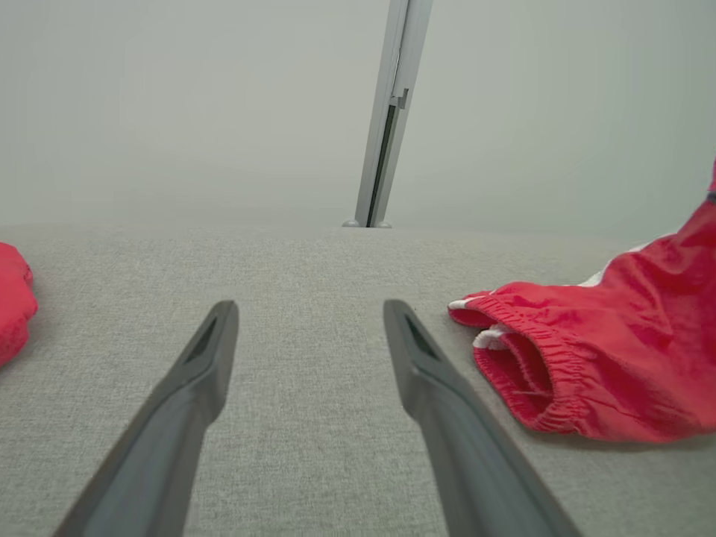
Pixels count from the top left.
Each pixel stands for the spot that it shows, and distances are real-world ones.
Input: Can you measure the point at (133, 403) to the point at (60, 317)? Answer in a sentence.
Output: The point at (60, 317) lies at a distance from the point at (133, 403) of about 10.4 centimetres.
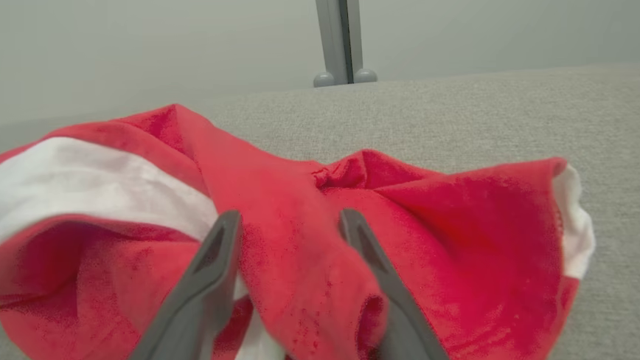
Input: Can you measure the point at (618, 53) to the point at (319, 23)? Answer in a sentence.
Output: The point at (319, 23) lies at a distance from the point at (618, 53) of about 44.3 centimetres.
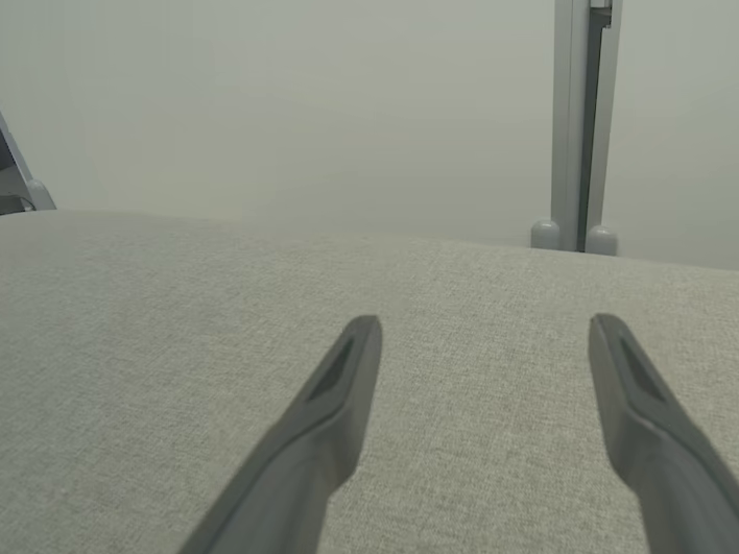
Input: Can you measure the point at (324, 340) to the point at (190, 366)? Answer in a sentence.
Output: The point at (190, 366) lies at a distance from the point at (324, 340) of about 6.2 centimetres.
